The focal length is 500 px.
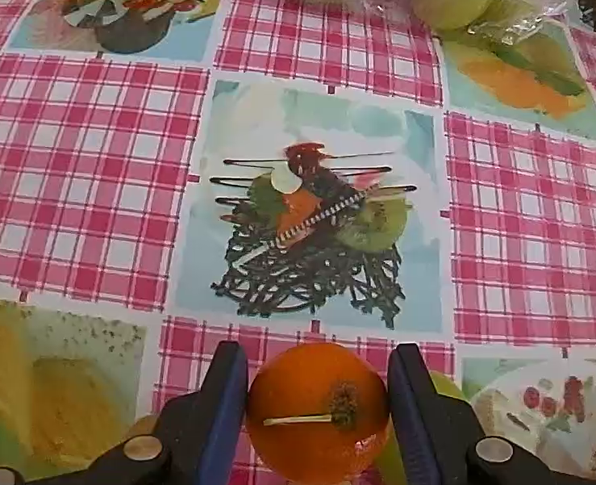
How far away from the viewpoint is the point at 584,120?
0.878 feet

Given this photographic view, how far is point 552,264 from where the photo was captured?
229mm

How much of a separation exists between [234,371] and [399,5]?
0.776 feet

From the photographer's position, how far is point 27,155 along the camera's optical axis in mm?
207

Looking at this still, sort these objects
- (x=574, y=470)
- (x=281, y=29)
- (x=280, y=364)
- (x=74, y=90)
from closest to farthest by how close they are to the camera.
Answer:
(x=280, y=364), (x=574, y=470), (x=74, y=90), (x=281, y=29)

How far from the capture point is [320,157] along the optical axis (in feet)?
0.75

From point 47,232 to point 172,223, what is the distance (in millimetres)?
56

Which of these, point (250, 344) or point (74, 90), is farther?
point (74, 90)

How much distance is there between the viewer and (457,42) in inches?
10.83

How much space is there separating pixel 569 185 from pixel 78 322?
0.846ft

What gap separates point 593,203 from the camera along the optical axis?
0.25m

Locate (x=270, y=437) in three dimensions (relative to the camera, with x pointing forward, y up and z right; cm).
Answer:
(10.8, -4.5, -0.6)

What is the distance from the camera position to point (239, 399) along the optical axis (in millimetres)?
106

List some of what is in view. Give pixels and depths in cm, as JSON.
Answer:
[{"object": "round orange mandarin", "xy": [317, 413], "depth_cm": 10.7}]

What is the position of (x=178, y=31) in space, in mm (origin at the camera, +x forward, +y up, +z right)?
(245, 114, -65)

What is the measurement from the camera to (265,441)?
10.9 cm

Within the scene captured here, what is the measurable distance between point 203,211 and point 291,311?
0.188ft

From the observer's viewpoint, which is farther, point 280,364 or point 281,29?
point 281,29
